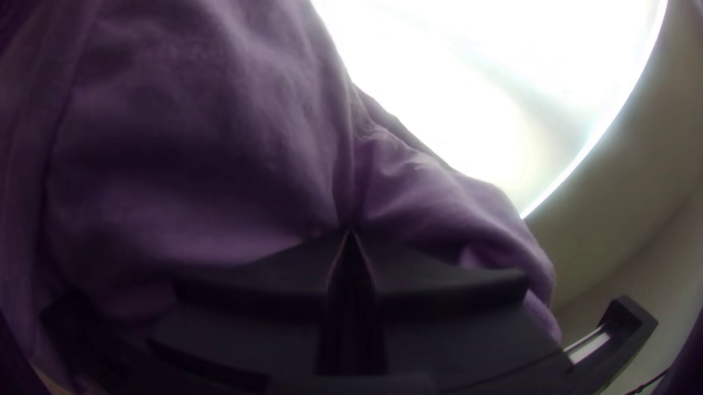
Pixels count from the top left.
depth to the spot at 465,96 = 0.392 m
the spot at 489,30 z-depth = 0.315 m
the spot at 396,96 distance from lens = 0.417 m
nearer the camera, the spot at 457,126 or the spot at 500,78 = the spot at 500,78
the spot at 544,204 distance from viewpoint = 0.476 m
